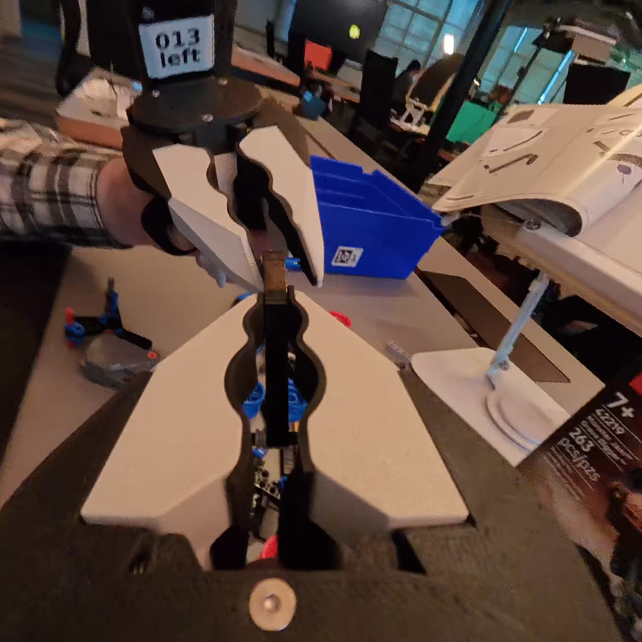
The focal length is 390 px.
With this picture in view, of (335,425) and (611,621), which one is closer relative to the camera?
(611,621)

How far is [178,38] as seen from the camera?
20.3 centimetres

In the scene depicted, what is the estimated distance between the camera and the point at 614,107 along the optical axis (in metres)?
0.39

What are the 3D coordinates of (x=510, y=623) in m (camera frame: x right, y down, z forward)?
(0.023, 0.037, 0.050)

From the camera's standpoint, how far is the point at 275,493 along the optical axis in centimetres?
26.1

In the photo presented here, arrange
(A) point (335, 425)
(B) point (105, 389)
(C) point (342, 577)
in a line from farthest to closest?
(B) point (105, 389), (A) point (335, 425), (C) point (342, 577)

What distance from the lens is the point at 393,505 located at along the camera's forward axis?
0.217 feet

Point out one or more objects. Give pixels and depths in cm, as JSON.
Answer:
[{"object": "small partly built assembly", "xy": [105, 323], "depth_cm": 29.8}, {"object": "blue bin", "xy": [366, 219], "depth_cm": 51.7}, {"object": "open instruction booklet", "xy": [599, 179], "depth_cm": 33.3}]

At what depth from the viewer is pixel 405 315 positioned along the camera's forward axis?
0.55 meters

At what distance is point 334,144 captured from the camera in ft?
3.93

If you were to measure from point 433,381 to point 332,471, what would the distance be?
38.6 cm

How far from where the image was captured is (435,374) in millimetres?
451

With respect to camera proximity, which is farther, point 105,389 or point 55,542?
point 105,389

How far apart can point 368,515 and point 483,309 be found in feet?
2.09

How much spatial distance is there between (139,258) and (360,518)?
1.427 feet

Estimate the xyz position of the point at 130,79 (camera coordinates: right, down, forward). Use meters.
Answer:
(-0.514, -0.643, 1.016)

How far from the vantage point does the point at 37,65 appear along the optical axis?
367.1 centimetres

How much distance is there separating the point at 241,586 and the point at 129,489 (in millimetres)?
27
